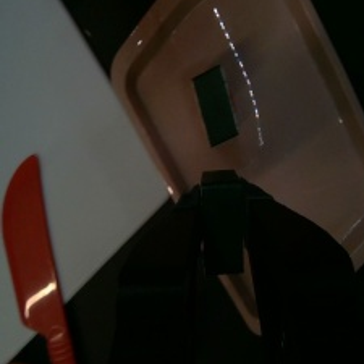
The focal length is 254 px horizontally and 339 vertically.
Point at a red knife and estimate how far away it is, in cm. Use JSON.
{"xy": [37, 267], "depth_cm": 21.1}
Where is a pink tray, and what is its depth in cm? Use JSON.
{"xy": [322, 138], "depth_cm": 20.1}
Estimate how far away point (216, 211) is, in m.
0.10
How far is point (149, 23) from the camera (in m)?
0.18
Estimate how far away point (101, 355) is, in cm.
22.1
